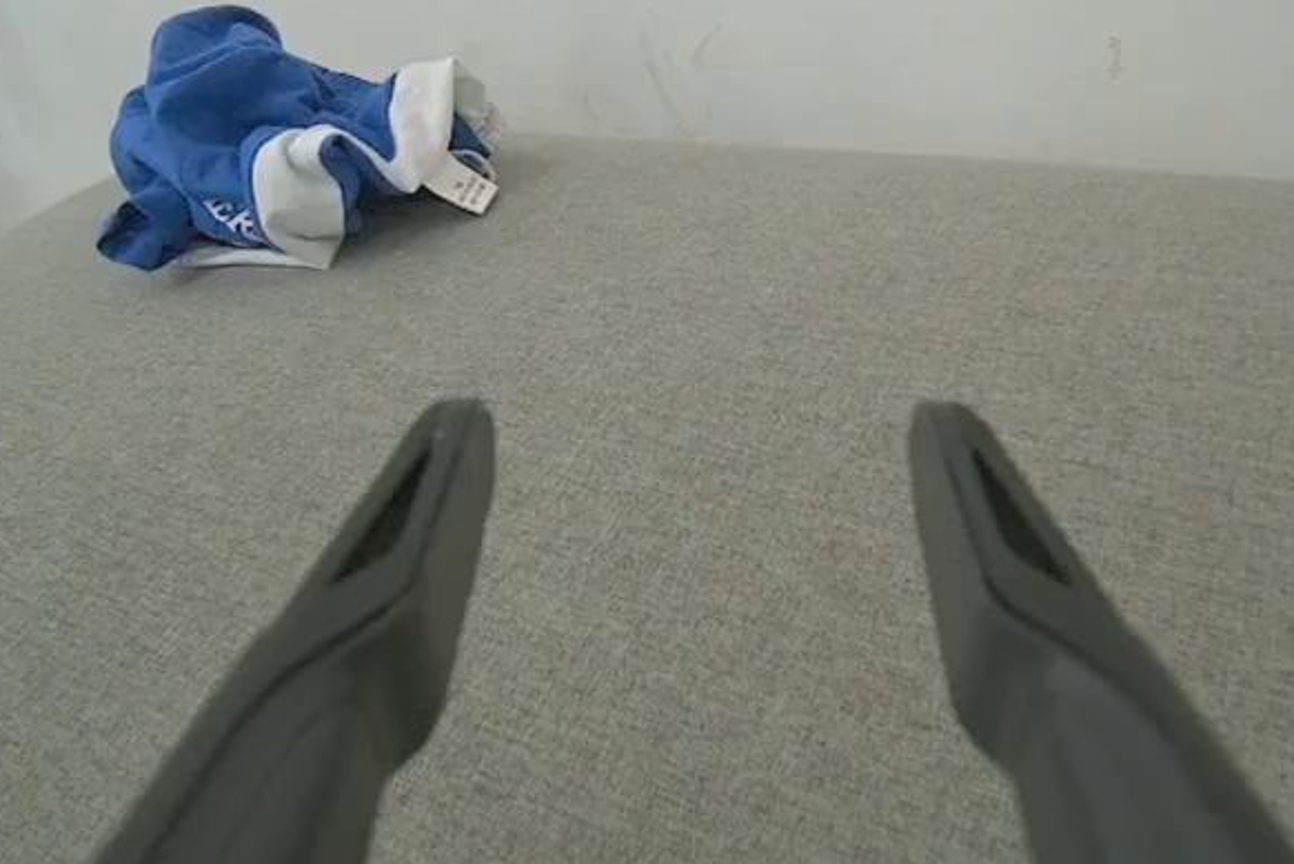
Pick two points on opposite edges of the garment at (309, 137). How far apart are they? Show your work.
Physical span ≈ 16.0 cm
Endpoints: (112, 137), (493, 137)
Apparent span = 493 - 112 = 381 px
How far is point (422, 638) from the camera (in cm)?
8.2
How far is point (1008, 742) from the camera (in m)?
0.08
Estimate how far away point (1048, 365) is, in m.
0.29
